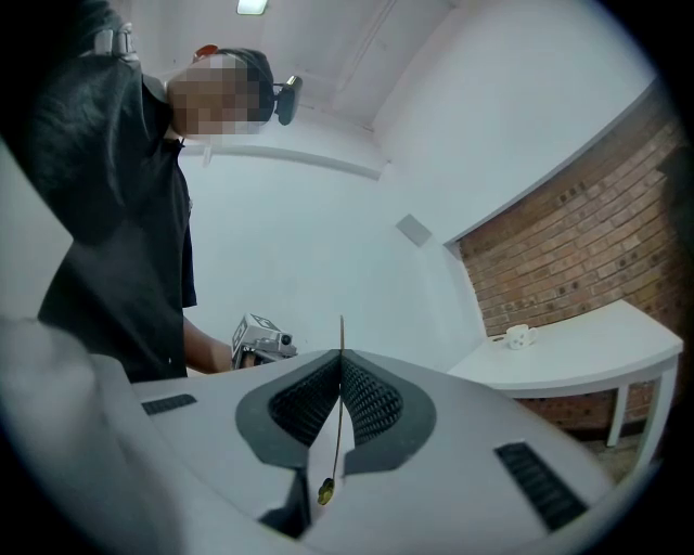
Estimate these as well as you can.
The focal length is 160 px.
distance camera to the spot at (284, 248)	74.4 cm
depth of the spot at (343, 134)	133.2 cm
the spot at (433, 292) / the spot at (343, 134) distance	164.8 cm
